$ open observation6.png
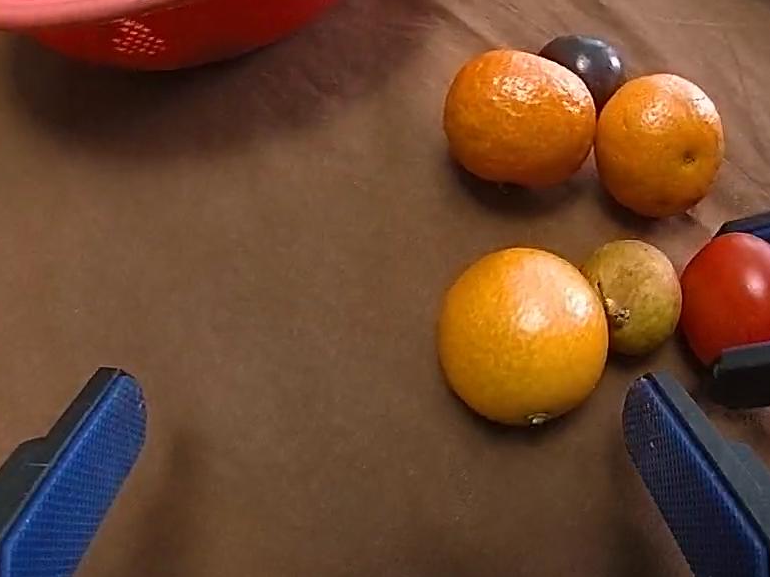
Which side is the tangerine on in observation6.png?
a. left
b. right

b. right

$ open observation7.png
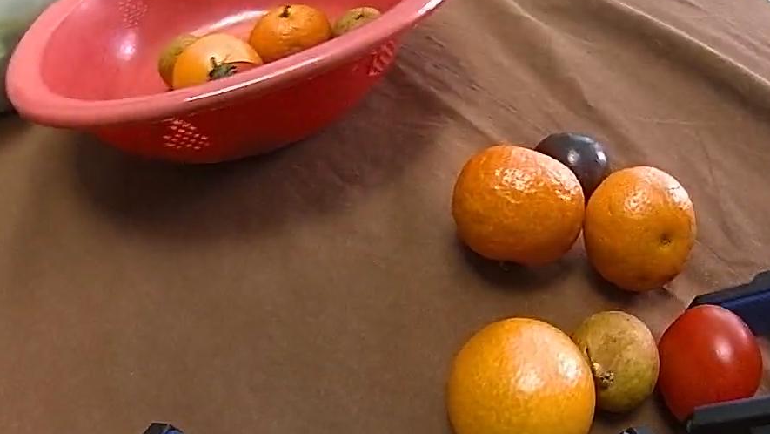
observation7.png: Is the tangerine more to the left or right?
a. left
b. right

b. right

